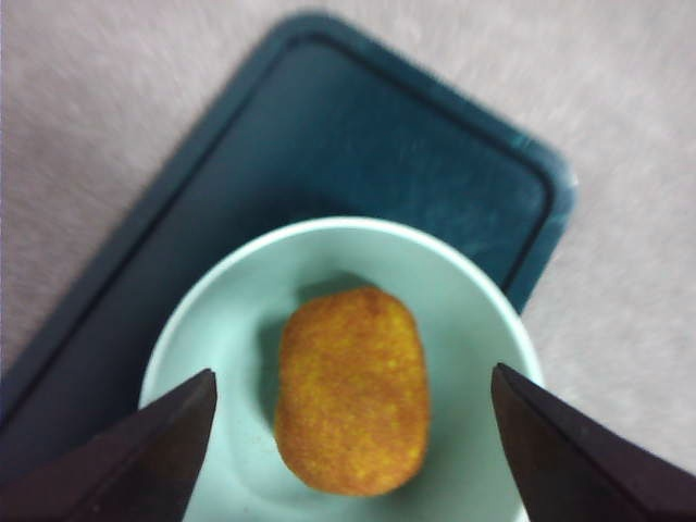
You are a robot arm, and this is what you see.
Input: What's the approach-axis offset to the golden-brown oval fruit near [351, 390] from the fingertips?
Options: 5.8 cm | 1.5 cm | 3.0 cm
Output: 3.0 cm
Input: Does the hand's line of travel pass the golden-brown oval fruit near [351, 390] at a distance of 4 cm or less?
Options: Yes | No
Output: Yes
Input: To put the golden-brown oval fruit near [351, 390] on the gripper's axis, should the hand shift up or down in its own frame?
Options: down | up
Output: down
